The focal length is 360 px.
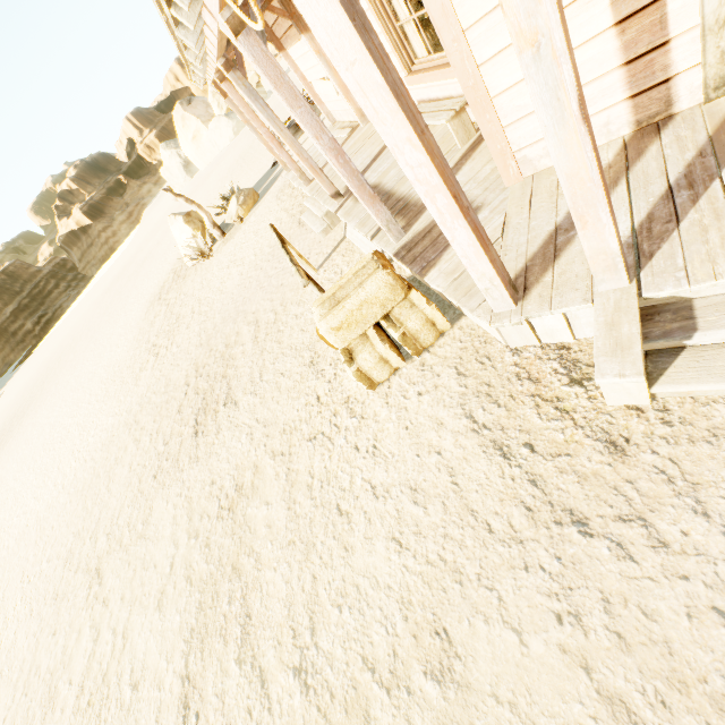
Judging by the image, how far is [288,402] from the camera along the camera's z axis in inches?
195

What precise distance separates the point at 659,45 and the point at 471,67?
1285 mm

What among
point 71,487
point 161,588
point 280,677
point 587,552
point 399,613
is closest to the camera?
point 587,552

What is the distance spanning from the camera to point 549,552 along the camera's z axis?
88.0 inches

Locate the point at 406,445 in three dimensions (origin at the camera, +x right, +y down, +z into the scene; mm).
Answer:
(401, 766, 3336)

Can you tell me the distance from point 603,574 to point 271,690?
2.66 metres

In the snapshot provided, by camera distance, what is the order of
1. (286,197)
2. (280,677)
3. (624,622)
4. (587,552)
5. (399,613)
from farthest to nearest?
(286,197) → (280,677) → (399,613) → (587,552) → (624,622)

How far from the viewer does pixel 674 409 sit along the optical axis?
222 centimetres

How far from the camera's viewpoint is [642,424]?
2.29 m

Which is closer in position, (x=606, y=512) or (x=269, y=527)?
(x=606, y=512)

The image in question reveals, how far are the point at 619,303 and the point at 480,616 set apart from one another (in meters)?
2.18

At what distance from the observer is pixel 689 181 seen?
2.48 metres

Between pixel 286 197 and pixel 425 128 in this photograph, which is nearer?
pixel 425 128

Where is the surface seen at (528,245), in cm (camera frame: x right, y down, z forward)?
(142, -101, 311)

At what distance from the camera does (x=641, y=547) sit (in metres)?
1.99

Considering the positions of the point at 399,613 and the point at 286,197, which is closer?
the point at 399,613

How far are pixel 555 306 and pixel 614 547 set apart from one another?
156 centimetres

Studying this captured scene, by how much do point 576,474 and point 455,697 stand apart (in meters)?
1.53

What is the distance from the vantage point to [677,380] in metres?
2.15

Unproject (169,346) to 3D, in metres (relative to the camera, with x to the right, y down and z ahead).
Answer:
(-5.50, -0.47, 10.32)

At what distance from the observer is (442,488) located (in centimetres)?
289

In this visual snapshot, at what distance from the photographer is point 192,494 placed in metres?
5.24

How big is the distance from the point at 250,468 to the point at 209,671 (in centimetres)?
199
